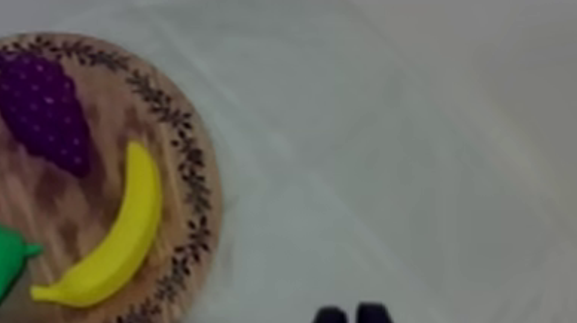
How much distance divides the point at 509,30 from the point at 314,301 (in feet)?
1.038

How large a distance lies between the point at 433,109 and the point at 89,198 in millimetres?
351

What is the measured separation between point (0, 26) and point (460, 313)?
49.8cm

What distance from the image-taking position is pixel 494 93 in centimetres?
56.8

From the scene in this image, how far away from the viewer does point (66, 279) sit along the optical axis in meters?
0.384

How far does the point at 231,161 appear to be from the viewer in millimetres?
491

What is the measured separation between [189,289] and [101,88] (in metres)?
0.191

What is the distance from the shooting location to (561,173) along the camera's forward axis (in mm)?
552

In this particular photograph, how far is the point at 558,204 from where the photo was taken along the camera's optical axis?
566 mm

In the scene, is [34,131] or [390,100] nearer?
[34,131]

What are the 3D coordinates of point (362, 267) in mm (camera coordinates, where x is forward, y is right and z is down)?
(479, 61, 89)

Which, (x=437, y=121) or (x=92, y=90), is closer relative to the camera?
(x=92, y=90)

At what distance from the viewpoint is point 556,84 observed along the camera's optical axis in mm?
514

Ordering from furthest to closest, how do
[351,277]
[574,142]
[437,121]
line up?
[437,121] → [574,142] → [351,277]

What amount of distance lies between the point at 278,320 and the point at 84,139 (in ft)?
0.679

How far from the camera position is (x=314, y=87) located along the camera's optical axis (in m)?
0.554

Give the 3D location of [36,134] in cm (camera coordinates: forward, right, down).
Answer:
(41.5, -19.5, -2.2)

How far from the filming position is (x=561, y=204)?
565 mm

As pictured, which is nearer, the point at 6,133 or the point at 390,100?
the point at 6,133

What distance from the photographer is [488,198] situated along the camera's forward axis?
553mm

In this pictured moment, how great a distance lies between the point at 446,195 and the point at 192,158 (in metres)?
0.243

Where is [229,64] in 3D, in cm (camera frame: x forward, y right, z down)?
(53.8, -5.6, -9.0)

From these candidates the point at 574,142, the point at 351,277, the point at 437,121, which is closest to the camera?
the point at 351,277
